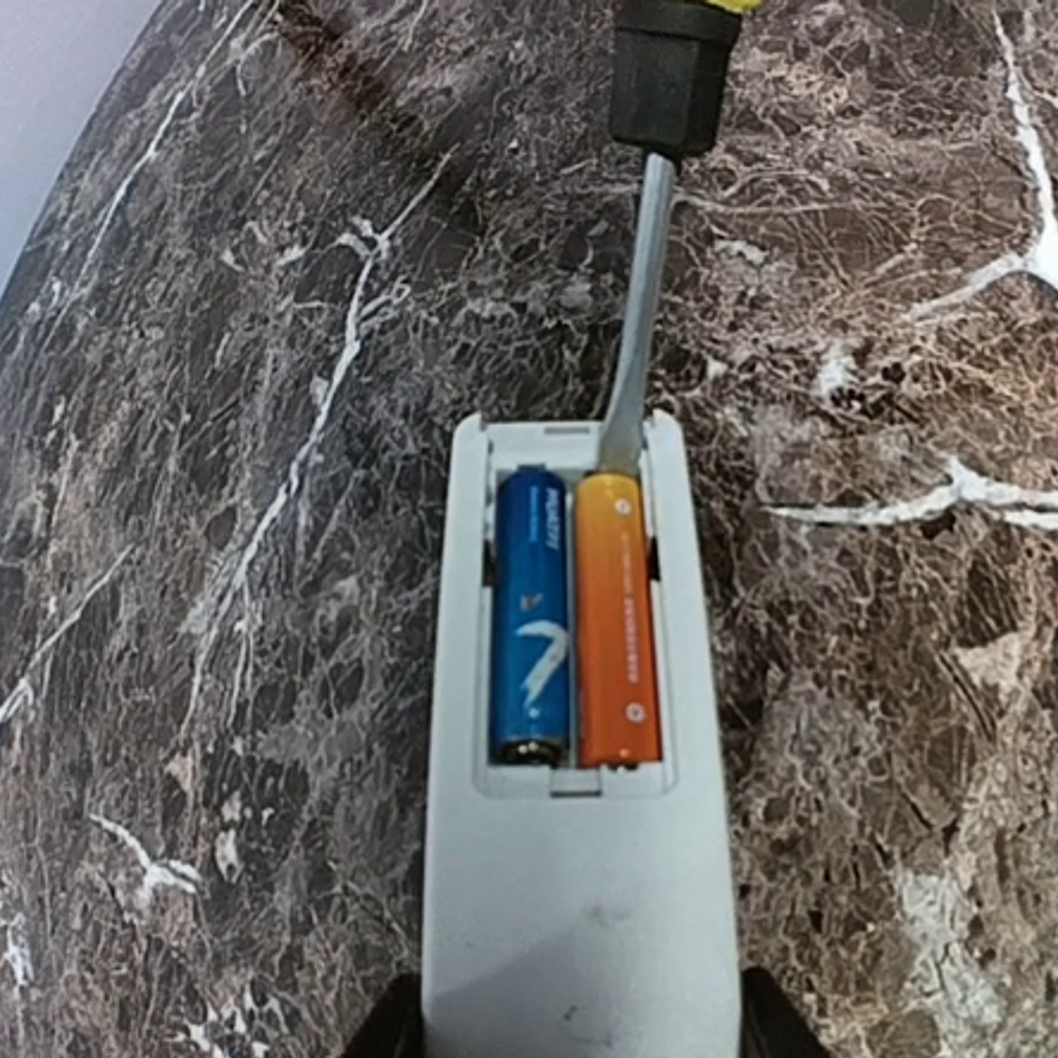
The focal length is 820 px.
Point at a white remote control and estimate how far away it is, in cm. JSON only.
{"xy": [577, 956], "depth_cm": 8.1}
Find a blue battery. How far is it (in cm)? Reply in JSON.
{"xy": [530, 615], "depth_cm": 10.5}
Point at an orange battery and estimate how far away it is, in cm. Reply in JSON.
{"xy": [615, 625], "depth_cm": 10.4}
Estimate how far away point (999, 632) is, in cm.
15.9
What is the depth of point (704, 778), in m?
0.092
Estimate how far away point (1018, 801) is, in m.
0.149
